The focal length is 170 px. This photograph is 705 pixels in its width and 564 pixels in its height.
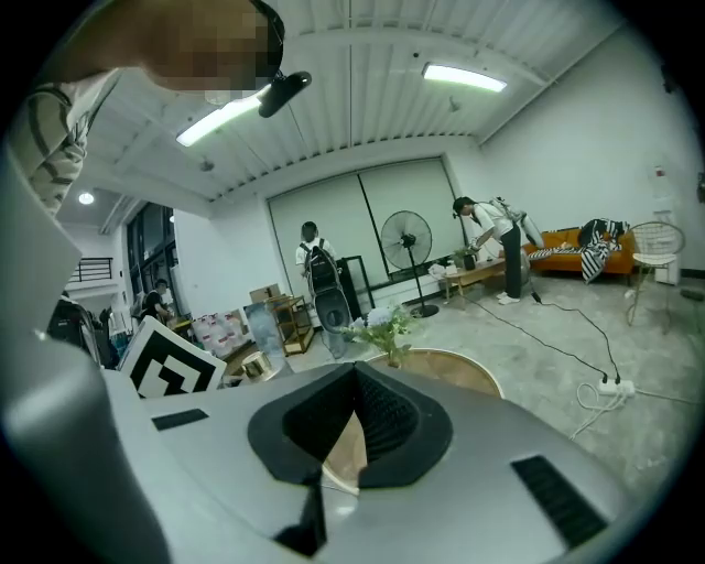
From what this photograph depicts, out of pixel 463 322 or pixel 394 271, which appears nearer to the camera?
pixel 463 322

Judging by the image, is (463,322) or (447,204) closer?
(463,322)

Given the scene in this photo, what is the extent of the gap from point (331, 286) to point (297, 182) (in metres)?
2.059

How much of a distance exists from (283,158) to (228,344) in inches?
117.64

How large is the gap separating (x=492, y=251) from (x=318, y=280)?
9.621ft

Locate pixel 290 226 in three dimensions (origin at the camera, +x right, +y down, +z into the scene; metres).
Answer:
(-1.135, -0.965, 2.741)

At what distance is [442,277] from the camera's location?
2556mm

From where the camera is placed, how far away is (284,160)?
222.7cm

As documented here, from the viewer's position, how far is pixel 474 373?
1.551ft

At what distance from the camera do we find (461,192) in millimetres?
2561

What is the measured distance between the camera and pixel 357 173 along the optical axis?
2666mm

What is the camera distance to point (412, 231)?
2.014 m

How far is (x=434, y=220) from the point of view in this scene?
279.4 centimetres

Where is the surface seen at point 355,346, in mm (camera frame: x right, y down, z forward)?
(-2, 732, 1827)

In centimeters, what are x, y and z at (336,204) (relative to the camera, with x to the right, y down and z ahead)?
(-32.3, -132.4, 271.4)

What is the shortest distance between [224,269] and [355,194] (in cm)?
272.1

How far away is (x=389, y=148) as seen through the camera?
7.930 ft

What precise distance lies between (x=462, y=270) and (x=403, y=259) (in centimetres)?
80.9

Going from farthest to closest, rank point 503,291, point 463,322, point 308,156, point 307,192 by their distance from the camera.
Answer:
point 307,192 → point 308,156 → point 503,291 → point 463,322

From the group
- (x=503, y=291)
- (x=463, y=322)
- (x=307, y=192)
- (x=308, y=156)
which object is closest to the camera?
(x=463, y=322)

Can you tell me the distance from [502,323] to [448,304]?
93.8 cm

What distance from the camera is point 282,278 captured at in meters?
2.693

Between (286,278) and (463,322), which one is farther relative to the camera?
(286,278)
